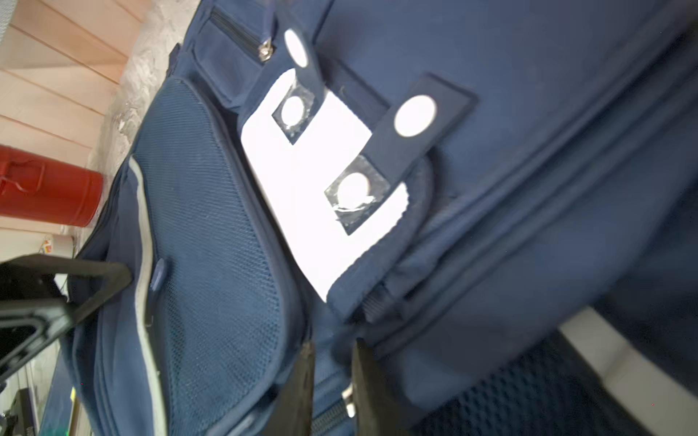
Q1. distance camera the spot at 239,324
A1. 12.0 centimeters

Q2. Work out how far the spot at 442,358 is from the spot at 239,324.
A2. 9.2 centimeters

Q3. The spot at 442,358 is how far from the camera?
A3. 8.1 centimeters

